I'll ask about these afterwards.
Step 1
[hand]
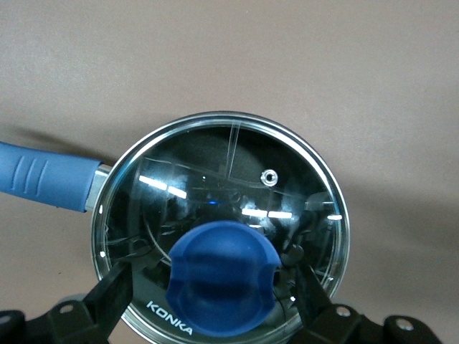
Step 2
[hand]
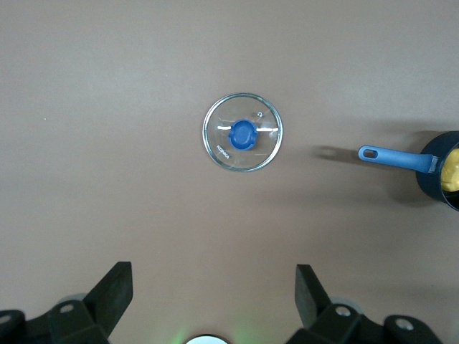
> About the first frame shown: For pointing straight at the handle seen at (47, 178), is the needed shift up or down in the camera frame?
up
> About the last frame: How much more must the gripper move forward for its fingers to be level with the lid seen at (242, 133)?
398 mm
